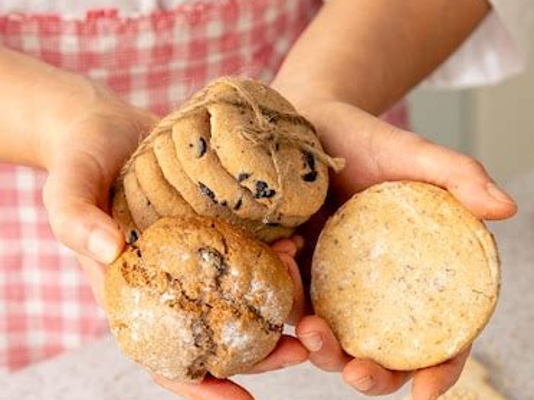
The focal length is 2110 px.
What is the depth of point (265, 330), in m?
0.820
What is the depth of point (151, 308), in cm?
80.6
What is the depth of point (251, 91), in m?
0.850
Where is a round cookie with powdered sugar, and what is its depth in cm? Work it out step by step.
Location: (197, 300)
Edge pixels: (104, 298), (292, 301)
Span in the image = √((292 − 104)² + (301 − 298)²) = 188 px
True span ≈ 7.3 cm
Depth = focal length × true span / span in the image = 2110 × 7.3 / 188 = 81.9 cm
